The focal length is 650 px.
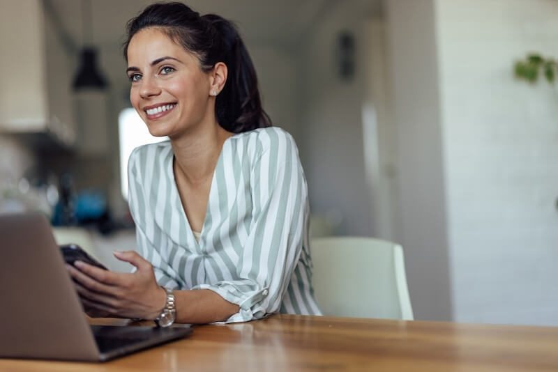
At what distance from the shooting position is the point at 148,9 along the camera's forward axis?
4.92 ft

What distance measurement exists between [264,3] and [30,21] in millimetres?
2717

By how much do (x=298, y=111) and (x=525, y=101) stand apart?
5.37 metres

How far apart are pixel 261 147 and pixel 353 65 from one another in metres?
4.24

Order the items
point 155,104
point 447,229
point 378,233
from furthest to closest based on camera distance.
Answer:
point 378,233, point 447,229, point 155,104

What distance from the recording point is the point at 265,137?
1.44m

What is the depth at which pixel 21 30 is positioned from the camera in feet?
13.4

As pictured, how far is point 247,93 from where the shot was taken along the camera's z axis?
170 centimetres

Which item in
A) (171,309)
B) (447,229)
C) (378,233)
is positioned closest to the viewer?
(171,309)

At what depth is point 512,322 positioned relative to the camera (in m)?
2.91

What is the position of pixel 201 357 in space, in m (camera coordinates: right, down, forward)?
(-0.10, 0.22, 0.84)

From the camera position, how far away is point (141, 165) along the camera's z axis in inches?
63.7

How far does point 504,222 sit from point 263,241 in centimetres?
195

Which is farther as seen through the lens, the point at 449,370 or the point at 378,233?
the point at 378,233

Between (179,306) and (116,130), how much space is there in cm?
738

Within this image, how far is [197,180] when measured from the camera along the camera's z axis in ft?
5.14

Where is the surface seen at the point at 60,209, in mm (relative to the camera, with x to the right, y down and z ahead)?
(-1539, 164, 4586)

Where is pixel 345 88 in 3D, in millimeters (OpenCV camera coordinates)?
(594, -868, 5812)

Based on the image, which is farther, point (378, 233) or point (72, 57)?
point (72, 57)

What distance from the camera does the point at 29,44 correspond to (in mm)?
4141

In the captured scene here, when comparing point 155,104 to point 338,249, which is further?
point 338,249

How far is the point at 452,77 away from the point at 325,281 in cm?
152

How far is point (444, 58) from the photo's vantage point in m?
2.91
